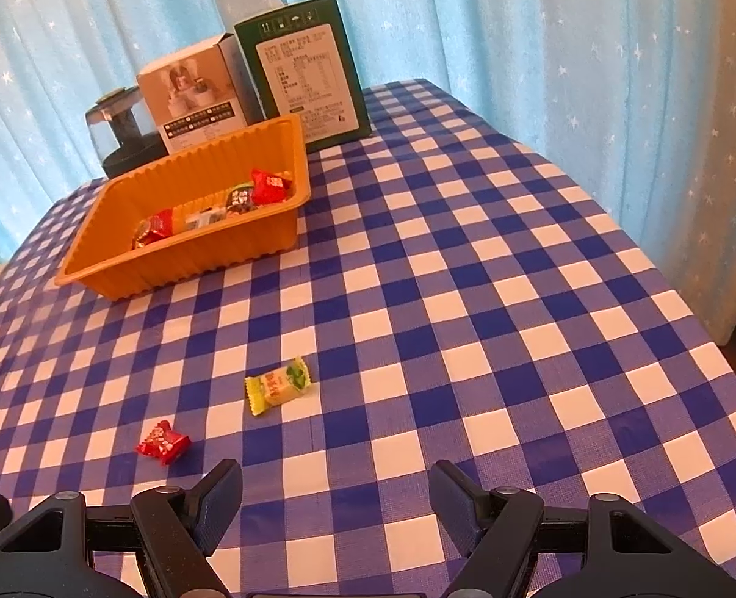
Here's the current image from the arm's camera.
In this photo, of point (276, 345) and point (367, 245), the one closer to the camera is point (276, 345).
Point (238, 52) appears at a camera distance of 60.9 centimeters.
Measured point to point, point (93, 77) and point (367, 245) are 89.6 centimeters apart.
